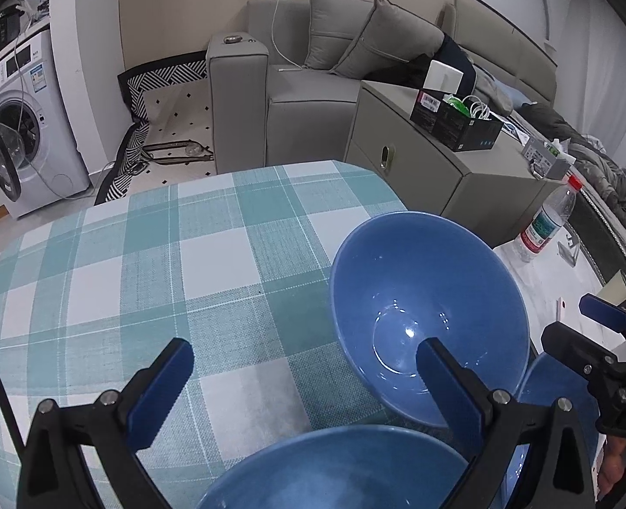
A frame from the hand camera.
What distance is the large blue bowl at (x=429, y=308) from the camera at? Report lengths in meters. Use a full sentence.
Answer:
The camera is separated from the large blue bowl at (x=429, y=308) by 0.23 m.
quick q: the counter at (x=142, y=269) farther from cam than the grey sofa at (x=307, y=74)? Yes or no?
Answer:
No.
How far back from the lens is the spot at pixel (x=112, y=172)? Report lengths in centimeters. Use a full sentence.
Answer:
The z-distance from the camera to the spot at pixel (x=112, y=172) is 92 cm.
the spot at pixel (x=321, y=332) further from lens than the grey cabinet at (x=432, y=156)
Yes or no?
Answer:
No.
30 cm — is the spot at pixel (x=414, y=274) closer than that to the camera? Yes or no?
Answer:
Yes.
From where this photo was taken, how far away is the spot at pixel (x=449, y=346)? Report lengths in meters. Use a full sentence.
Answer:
From the lens, the spot at pixel (x=449, y=346) is about 0.21 m away.
